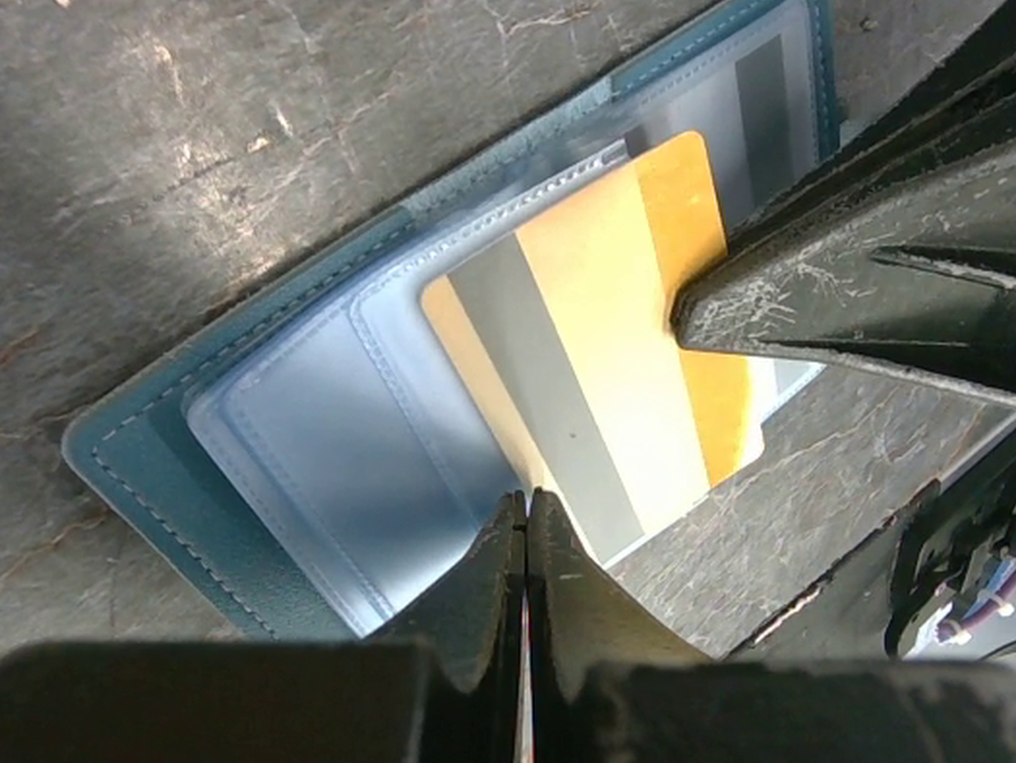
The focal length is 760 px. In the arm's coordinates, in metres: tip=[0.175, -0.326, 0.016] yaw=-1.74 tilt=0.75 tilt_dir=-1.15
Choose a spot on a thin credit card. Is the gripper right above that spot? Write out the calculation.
Thin credit card: at (612, 419)
Going straight down, the gripper lands at: (497, 491)
Offset right in the picture ≈ 0.020 m
Offset up in the picture ≈ 0.016 m
Picture right, in the arm's axes = (cos(yaw), sin(yaw)) = (cos(-1.74), sin(-1.74)) = (-0.168, -0.986)
Picture up, in the arm's axes = (-sin(yaw), cos(yaw)) = (0.986, -0.168)
Move = offset right × picture right + offset up × picture up = 0.020 × (-0.168, -0.986) + 0.016 × (0.986, -0.168) = (0.012, -0.022) m
Goal = tip + move = (0.175, -0.326) + (0.012, -0.022) = (0.187, -0.348) m
Distance to move = √(0.012² + (-0.022)²) = 0.025 m
Lined up (within 0.02 m)? 0.025 ≥ 0.02, so no
